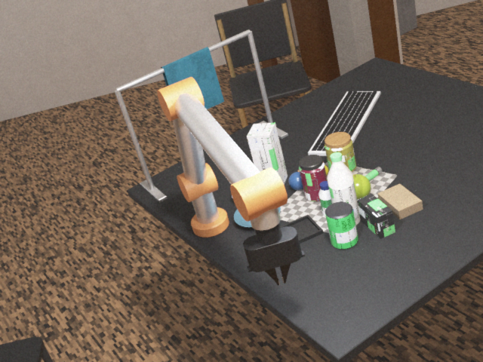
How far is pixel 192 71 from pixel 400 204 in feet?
2.626

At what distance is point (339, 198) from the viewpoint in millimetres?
1855

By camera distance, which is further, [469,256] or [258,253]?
[469,256]

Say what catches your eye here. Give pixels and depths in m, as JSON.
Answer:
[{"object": "jar", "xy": [312, 176], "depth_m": 1.992}]

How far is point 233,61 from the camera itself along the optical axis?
4.026 metres

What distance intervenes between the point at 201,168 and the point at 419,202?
1.999 ft

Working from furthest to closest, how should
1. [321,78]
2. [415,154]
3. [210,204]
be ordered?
[321,78]
[415,154]
[210,204]

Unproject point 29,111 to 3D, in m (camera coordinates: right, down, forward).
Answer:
(-1.731, -0.565, 5.585)

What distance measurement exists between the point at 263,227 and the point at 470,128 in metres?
1.050

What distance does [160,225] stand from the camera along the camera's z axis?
3.758 m

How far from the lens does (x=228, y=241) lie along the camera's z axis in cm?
198.1

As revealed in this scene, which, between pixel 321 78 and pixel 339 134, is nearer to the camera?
pixel 339 134

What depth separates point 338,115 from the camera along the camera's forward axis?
2434 millimetres

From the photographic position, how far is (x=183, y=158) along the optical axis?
186.8cm

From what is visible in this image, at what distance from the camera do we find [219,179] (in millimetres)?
2288

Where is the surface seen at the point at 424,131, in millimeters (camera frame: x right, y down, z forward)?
(601, -162, 2242)

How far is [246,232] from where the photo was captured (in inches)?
78.66

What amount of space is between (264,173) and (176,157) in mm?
2981
